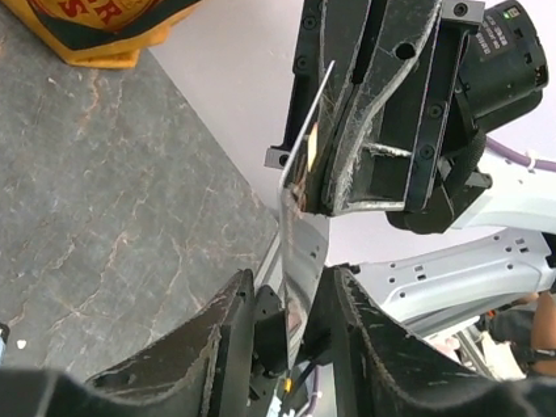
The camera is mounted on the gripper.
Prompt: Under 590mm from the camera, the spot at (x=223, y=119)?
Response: No.

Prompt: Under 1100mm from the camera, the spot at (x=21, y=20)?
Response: Yes.

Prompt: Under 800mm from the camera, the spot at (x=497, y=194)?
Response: Yes.

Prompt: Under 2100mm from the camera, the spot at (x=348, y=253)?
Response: Yes.

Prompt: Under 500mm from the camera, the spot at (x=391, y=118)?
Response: Yes.

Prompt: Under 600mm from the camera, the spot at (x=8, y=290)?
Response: Yes.

